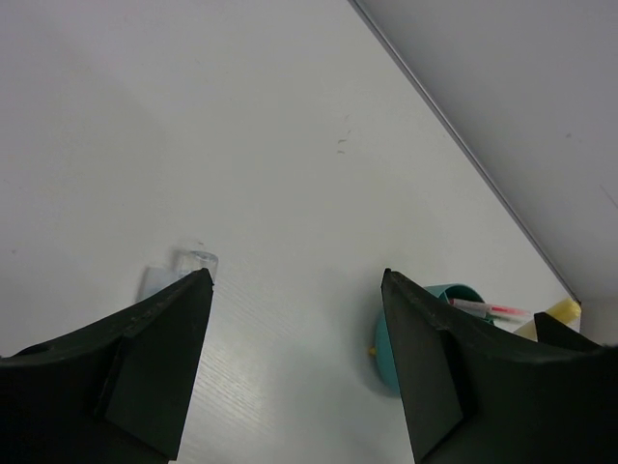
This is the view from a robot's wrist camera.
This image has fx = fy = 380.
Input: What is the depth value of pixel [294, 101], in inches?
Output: 18.8 inches
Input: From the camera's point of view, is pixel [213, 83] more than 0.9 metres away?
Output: No
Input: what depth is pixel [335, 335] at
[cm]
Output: 44.6 centimetres
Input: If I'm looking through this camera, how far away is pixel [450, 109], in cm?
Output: 73.3 centimetres
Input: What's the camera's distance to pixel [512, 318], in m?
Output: 0.455 metres
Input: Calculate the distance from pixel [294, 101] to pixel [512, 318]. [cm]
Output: 38.0 centimetres
